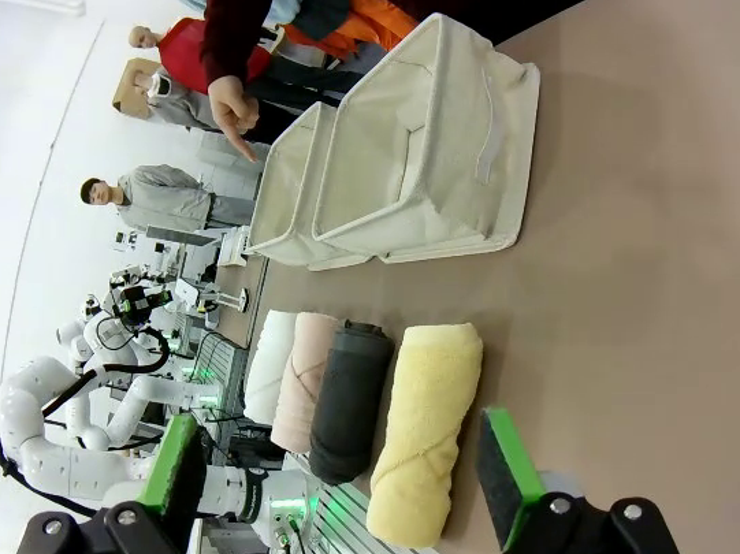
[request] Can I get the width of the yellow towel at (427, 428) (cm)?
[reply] Just about 7.0 cm.
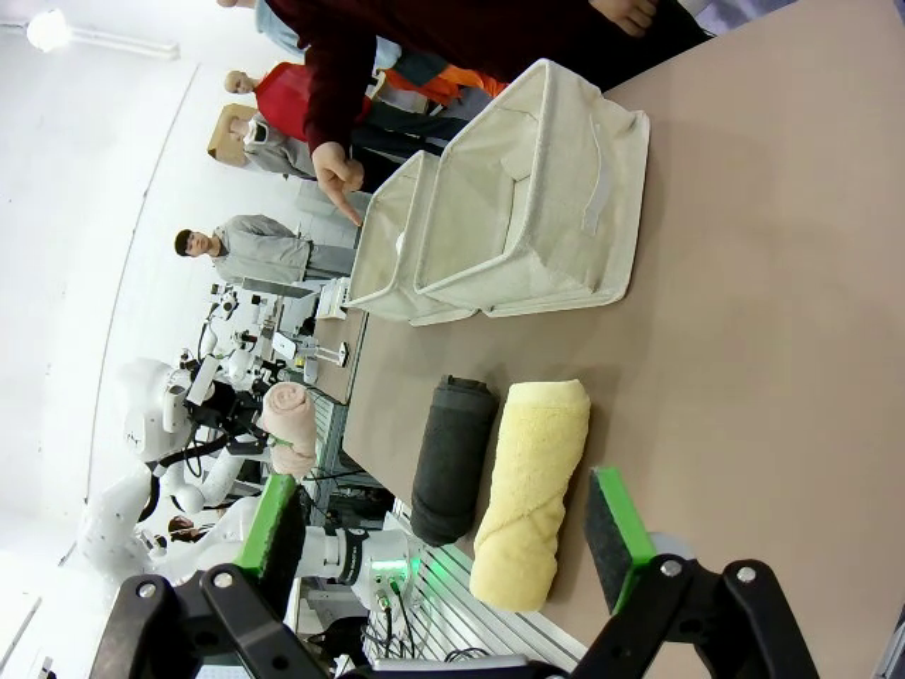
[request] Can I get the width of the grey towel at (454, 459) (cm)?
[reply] Just about 8.0 cm.
